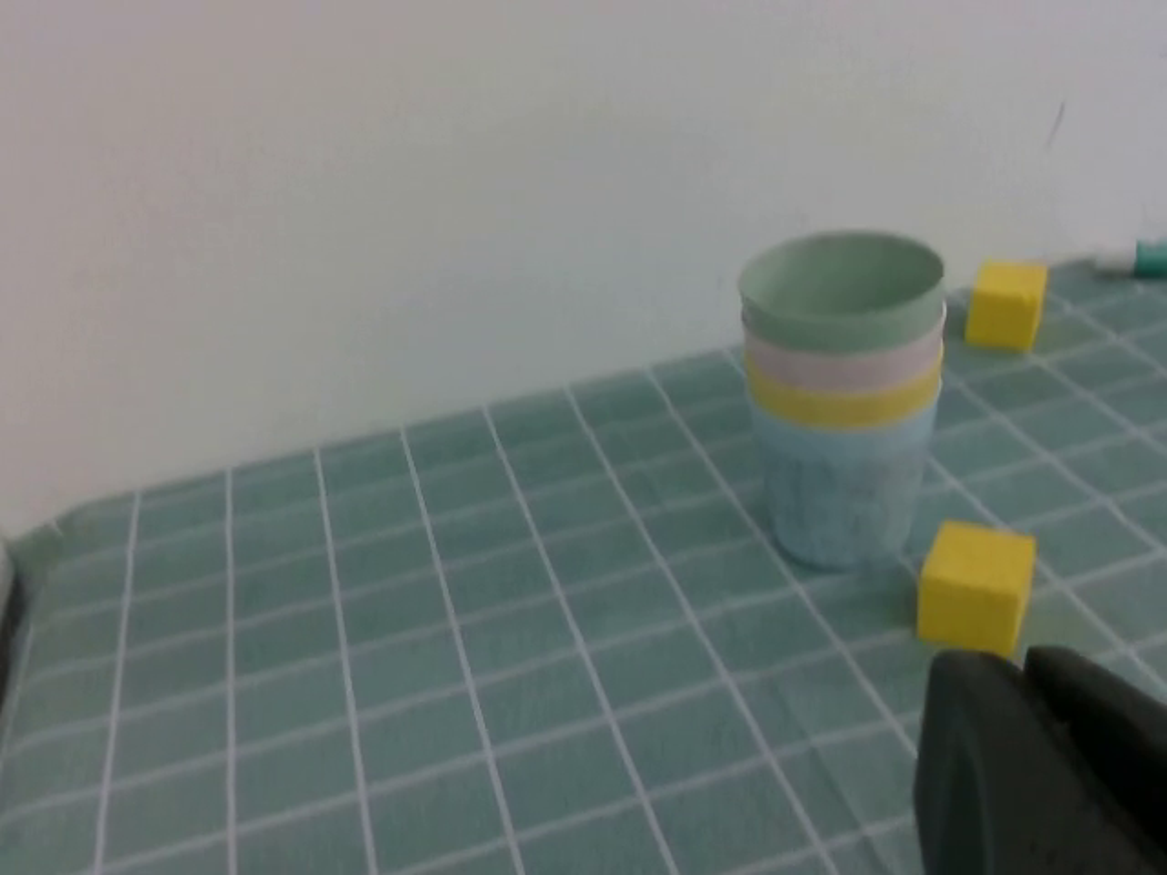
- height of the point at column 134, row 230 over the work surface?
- approximately 14.0 cm
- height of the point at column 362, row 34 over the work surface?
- approximately 20.9 cm
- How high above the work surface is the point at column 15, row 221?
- approximately 15.5 cm
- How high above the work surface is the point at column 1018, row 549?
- approximately 3.5 cm
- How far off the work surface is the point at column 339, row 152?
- approximately 15.8 cm
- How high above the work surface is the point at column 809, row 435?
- approximately 7.6 cm
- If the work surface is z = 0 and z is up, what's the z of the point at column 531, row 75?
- approximately 17.7 cm
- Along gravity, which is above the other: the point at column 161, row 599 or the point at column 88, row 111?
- the point at column 88, row 111
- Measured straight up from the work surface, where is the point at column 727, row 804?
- approximately 0.0 cm
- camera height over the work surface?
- approximately 31.5 cm
